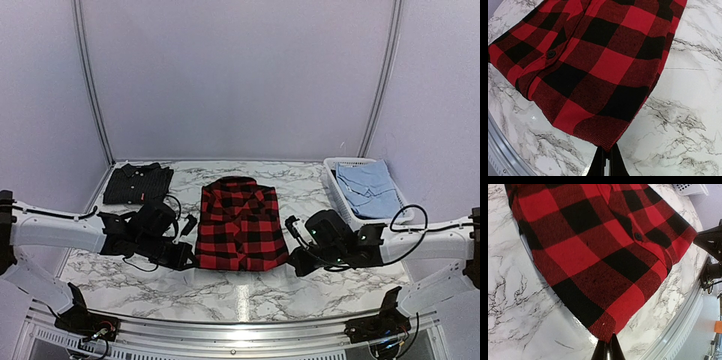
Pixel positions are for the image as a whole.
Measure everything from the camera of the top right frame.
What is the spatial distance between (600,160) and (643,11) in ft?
0.623

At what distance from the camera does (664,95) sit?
0.500 feet

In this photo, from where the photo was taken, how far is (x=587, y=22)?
16.7 cm

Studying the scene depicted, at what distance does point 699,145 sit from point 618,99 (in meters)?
0.136

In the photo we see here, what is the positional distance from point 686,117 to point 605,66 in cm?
12.7

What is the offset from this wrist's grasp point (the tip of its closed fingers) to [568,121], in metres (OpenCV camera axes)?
(-0.034, -0.018, 0.025)

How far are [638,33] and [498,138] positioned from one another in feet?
1.142

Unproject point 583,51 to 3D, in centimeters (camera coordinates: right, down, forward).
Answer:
(-2.4, -4.6, 15.6)

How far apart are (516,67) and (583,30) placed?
107mm

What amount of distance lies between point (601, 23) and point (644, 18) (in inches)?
2.46

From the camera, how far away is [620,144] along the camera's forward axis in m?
0.152

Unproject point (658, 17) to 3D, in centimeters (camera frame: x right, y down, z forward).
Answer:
(8.2, -10.1, 15.3)

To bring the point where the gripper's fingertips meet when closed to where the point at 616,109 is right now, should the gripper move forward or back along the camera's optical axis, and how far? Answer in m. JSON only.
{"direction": "forward", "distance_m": 0.025}

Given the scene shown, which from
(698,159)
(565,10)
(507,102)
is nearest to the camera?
(698,159)

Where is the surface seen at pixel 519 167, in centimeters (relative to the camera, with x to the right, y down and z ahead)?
(-16.3, 15.8, 17.8)

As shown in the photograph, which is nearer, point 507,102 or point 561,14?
point 561,14

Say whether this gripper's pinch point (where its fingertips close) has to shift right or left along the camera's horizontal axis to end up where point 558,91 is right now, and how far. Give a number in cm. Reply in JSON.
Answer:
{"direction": "left", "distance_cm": 5.0}

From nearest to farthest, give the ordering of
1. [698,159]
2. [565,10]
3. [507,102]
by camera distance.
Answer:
[698,159] → [565,10] → [507,102]

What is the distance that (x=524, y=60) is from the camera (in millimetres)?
151

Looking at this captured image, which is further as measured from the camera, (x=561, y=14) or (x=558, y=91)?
(x=561, y=14)

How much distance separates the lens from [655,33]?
5.80 inches

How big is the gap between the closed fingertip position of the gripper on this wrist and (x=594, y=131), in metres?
0.018

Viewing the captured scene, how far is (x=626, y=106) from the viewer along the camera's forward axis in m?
0.119

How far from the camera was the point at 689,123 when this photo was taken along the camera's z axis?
0.136m

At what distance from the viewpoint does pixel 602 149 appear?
8.2 centimetres

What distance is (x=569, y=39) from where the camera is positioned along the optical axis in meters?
0.163
